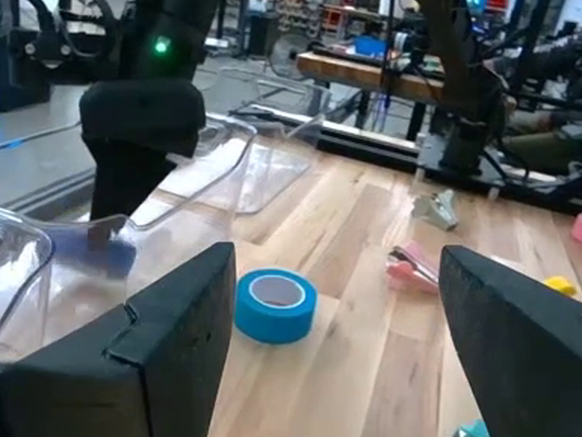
Question: how far is the hand from the blue tape roll at the finger tips
Report lengths in centimetres. Answer in a sentence.
Answer: The blue tape roll is located 27.1 cm from the end effector's fingertips.

